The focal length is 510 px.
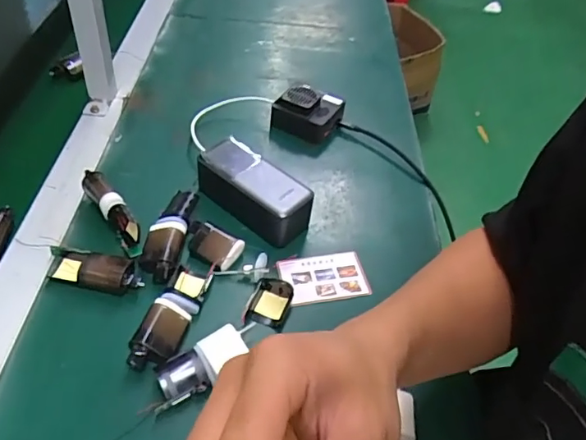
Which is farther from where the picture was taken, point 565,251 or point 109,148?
point 109,148

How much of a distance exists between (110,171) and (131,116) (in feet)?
0.367

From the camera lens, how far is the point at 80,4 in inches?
22.51

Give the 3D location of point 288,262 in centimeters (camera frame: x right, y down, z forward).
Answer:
(-0.6, 4.2, 51.6)

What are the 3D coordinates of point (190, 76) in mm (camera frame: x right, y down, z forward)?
(-154, -214, 735)

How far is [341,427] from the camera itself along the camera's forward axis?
0.659 feet

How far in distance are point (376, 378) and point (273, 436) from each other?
71mm

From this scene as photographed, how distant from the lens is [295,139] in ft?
2.171

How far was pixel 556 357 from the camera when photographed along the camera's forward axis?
0.296 meters

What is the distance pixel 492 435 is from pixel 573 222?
6.75 inches

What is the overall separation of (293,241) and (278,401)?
14.18 inches

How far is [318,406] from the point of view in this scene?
0.661 ft

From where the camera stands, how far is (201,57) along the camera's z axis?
780mm

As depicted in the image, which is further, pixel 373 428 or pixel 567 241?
pixel 567 241

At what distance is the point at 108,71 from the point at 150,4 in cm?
45.8

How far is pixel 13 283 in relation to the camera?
46.8 centimetres

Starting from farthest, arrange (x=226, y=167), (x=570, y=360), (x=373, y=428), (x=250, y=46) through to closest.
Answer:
(x=250, y=46) > (x=226, y=167) > (x=570, y=360) > (x=373, y=428)

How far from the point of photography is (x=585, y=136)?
0.281 m

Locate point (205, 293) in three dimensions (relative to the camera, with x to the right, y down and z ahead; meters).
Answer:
(-0.085, 0.069, 0.481)

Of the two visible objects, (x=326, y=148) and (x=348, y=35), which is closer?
(x=326, y=148)

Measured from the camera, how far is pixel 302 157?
2.093 feet

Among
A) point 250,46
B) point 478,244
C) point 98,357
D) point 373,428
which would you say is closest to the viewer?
point 373,428

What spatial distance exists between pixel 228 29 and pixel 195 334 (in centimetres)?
57.4
